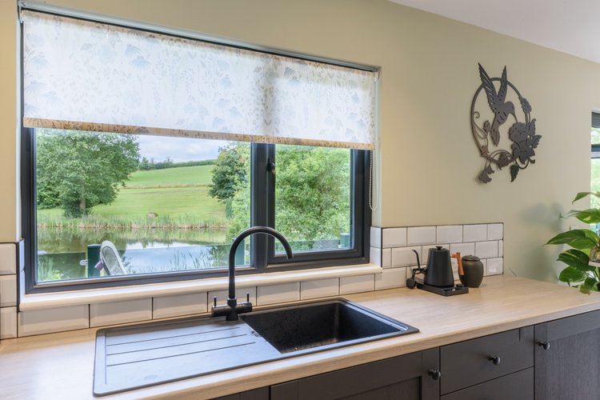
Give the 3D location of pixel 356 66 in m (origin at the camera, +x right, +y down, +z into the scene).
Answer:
(0.29, -0.69, 1.94)

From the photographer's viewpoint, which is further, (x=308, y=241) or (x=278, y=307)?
(x=308, y=241)

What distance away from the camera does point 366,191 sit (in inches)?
80.4

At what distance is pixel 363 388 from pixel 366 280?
78cm

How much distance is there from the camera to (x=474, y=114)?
2279mm

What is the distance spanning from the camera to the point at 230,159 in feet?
5.76

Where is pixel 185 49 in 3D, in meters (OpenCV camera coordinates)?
(-0.48, -0.63, 1.56)

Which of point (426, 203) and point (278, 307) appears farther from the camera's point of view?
point (426, 203)

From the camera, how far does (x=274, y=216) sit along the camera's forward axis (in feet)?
5.96

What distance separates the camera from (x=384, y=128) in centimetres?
199

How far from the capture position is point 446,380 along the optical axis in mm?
1336

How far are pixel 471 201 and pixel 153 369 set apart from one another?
6.45 ft

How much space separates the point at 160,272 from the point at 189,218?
0.26 meters

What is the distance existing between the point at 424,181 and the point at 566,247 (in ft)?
5.12

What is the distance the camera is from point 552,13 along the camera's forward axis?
6.98 feet

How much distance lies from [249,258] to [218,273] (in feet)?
0.56

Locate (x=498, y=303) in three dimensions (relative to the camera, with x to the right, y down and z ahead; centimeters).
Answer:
(91, 47, 171)

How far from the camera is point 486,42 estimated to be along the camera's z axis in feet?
7.69

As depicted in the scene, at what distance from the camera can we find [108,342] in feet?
4.07

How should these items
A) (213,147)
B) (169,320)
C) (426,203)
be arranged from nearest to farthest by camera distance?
(169,320)
(213,147)
(426,203)

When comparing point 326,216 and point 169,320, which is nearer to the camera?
point 169,320

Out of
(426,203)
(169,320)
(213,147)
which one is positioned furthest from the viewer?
(426,203)

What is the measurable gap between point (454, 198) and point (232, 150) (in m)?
1.33
